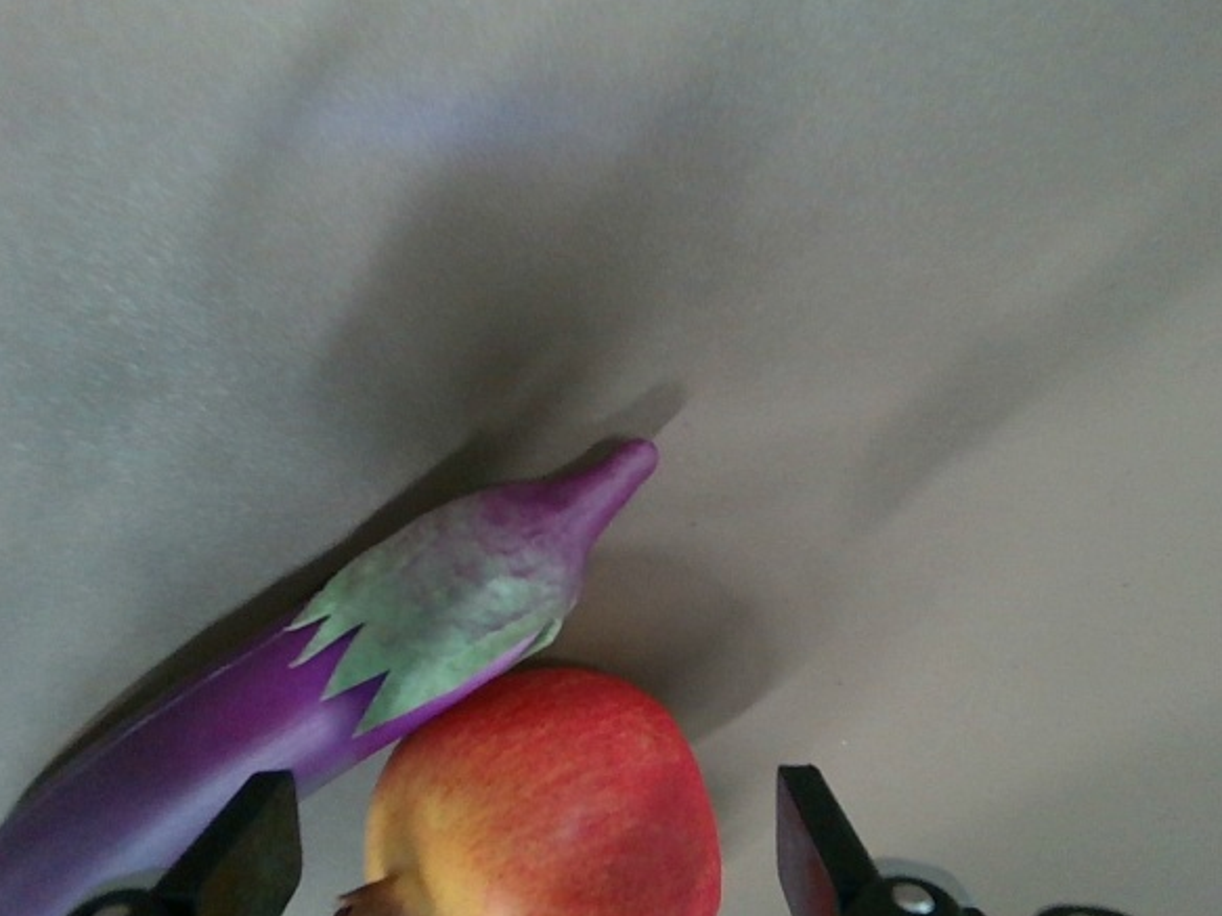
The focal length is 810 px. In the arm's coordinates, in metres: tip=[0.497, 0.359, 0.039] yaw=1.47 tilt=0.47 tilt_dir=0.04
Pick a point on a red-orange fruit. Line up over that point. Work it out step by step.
Red-orange fruit: at (548, 829)
Going straight down, the gripper lands at: (538, 782)
Error right in the image ~ 0.001 m
Error up in the image ~ -0.001 m
Image right, in the arm's axes = (cos(yaw), sin(yaw)) = (cos(1.47), sin(1.47)) = (0.101, 0.995)
Image up, in the arm's axes = (-sin(yaw), cos(yaw)) = (-0.995, 0.101)
Move = error right * image right + error up * image up = 0.001 * (0.101, 0.995) + (-0.001) * (-0.995, 0.101) = (0.001, 0.001) m
Goal = tip + move = (0.497, 0.359) + (0.001, 0.001) = (0.498, 0.360) m
Length of the move = sqrt(0.001**2 + 0.001**2) = 0.001 m
Already lined up (within 0.02 m)? 0.001 < 0.02, so yes
